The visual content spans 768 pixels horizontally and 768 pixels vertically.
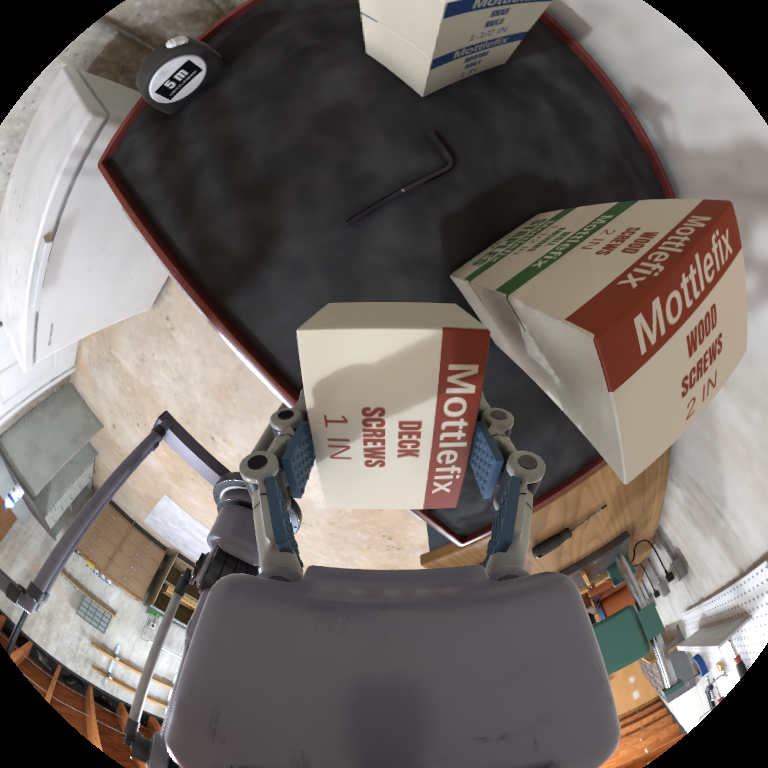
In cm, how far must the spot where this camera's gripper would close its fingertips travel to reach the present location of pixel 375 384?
4.0

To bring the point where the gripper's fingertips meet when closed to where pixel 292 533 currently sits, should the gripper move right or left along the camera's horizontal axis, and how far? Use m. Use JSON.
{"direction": "left", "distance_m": 0.034}

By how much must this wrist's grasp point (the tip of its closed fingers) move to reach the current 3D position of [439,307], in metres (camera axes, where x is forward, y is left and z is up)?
(-0.009, -0.023, 0.054)

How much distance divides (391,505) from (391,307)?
0.322 ft

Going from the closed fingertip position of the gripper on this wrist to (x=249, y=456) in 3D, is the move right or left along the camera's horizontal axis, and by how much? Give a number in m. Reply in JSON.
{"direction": "left", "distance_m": 0.054}

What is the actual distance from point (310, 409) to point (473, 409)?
0.214 ft

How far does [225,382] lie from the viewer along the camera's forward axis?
4.325 ft

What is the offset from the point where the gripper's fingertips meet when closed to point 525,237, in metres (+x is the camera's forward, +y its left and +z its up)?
(0.003, -0.084, 0.108)

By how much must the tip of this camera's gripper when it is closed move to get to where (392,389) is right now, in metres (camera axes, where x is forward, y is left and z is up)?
(-0.035, 0.001, 0.015)

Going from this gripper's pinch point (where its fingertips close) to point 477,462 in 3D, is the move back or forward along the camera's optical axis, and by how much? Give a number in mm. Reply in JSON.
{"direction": "back", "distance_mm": 27}

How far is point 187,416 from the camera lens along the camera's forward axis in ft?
4.68

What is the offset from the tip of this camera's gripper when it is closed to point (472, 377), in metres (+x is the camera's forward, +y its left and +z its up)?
(-0.037, -0.029, 0.019)

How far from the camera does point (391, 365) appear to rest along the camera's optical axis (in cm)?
10.0

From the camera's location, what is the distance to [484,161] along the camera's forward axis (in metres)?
0.15

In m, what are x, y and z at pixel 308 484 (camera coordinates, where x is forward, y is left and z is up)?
(1.622, 0.471, -0.627)

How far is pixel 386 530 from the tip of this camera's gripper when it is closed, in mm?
1977

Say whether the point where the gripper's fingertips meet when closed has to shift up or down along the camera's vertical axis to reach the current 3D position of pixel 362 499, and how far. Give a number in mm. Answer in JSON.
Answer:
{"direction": "down", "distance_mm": 41}

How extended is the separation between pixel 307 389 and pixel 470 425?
67mm

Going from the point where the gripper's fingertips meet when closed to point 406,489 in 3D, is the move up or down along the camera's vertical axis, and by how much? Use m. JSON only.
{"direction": "down", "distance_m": 0.034}

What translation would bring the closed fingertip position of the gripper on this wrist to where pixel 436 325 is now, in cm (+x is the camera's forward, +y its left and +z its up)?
(-4.2, -1.5, 3.8)
